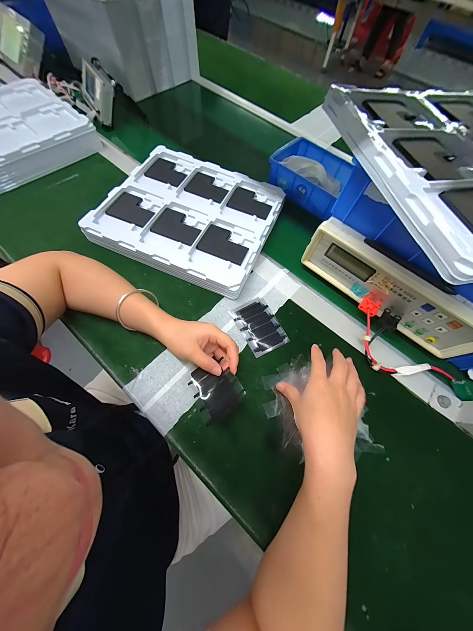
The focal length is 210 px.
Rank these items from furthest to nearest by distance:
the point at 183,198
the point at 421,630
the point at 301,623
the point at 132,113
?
the point at 132,113
the point at 183,198
the point at 421,630
the point at 301,623

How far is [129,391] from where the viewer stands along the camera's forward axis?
0.987 feet

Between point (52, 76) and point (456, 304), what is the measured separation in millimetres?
1045

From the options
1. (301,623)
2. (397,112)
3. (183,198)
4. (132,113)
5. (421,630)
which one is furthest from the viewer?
(132,113)

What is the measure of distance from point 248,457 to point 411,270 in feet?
1.155

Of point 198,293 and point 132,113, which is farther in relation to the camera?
point 132,113

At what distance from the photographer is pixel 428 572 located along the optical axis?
244 mm

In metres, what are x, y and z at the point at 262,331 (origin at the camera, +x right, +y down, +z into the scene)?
(0.044, 0.027, 0.355)

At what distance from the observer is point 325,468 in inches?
7.74

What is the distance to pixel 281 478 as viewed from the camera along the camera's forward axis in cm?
27.1

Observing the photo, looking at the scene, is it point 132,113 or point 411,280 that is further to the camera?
point 132,113

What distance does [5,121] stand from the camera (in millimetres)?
450

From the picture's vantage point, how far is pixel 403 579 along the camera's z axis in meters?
0.240

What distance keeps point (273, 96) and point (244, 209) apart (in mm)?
1026

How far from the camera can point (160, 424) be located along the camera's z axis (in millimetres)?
286

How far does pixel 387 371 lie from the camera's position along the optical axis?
33.5cm

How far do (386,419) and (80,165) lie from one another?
2.672 ft

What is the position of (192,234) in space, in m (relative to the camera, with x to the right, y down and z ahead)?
(-0.083, -0.153, 0.390)

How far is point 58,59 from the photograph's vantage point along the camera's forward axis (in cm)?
58.3

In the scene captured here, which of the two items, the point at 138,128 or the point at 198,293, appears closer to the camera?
the point at 198,293

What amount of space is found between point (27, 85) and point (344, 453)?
3.269 feet

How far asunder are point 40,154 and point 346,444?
75.9 centimetres

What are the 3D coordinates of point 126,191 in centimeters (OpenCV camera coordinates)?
(-22.7, -25.4, 42.3)
